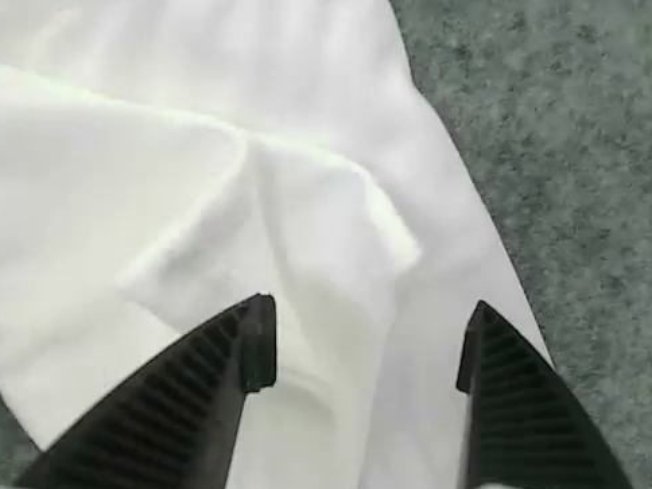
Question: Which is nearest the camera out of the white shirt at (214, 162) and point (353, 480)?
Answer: the white shirt at (214, 162)

